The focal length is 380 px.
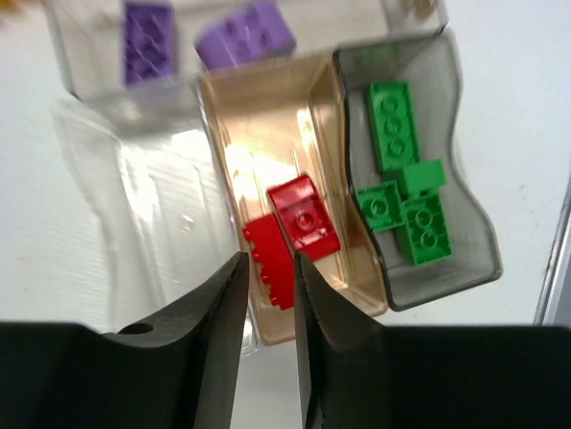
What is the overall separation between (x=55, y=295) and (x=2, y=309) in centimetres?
3.6

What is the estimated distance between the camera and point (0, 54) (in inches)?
10.25

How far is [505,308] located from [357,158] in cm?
17.5

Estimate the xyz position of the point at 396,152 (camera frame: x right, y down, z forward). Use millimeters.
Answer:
(82, -46, 278)

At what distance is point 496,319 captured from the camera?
0.304 metres

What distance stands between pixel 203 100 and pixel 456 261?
20.3cm

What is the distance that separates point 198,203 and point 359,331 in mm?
219

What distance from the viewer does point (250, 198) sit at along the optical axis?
0.920ft

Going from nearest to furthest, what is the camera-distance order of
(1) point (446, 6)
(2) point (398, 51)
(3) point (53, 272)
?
(2) point (398, 51)
(3) point (53, 272)
(1) point (446, 6)

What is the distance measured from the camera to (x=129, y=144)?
0.887 feet

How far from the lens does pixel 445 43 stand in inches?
9.18

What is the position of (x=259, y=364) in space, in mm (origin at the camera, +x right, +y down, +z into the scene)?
(-20, 113, 281)

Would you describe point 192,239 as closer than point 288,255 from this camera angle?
No

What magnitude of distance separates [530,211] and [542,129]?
69 millimetres

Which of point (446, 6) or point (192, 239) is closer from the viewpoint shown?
point (192, 239)

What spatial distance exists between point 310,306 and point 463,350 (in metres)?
0.061

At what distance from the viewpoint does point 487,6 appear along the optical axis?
0.305 metres

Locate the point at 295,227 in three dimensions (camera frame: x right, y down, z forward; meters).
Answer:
(0.007, 0.009, 0.261)

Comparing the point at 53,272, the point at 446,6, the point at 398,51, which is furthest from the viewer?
the point at 446,6

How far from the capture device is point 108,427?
0.140ft

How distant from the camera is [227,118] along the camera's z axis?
0.278 meters

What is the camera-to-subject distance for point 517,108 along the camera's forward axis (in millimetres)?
307

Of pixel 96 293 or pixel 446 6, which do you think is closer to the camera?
pixel 96 293
